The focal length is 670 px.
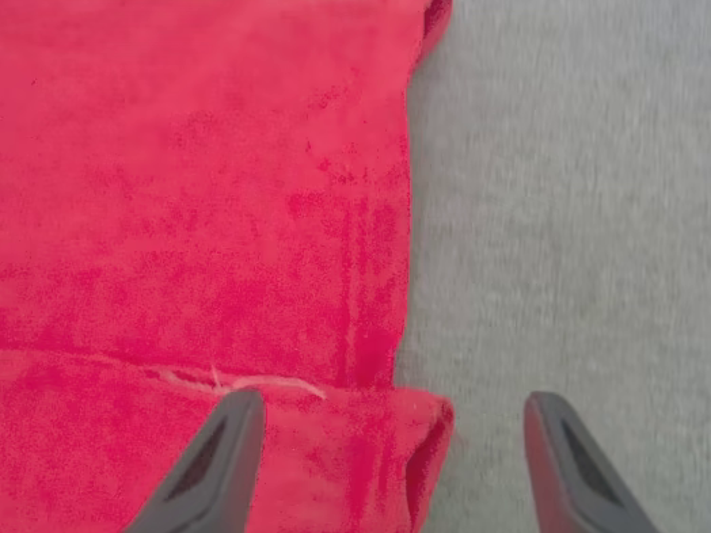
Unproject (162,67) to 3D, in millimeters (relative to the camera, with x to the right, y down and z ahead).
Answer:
(-62, -64, 220)

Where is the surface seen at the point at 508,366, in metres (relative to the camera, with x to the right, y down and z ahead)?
(0.043, 0.028, 0.185)

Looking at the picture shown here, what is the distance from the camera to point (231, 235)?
0.195m

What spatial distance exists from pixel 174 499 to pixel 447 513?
10.8cm

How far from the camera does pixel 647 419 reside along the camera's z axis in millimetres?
178

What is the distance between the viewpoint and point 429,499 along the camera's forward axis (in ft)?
0.567

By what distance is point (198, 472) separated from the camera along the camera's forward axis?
0.086 meters

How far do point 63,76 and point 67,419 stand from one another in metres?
0.113

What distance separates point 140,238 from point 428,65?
0.367 ft

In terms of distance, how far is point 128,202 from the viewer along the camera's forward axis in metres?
0.201

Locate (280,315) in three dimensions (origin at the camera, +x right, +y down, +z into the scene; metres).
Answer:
(-0.021, 0.014, 0.186)

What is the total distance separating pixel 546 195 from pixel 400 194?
49 mm

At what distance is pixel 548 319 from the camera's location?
0.625 ft

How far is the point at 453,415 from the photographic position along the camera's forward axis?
0.167 m

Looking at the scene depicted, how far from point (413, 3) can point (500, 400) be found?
131mm

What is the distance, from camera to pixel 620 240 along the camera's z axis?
200mm

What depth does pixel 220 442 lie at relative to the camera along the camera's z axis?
0.296 ft

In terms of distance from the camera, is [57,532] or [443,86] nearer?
[57,532]

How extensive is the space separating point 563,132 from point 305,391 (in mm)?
120
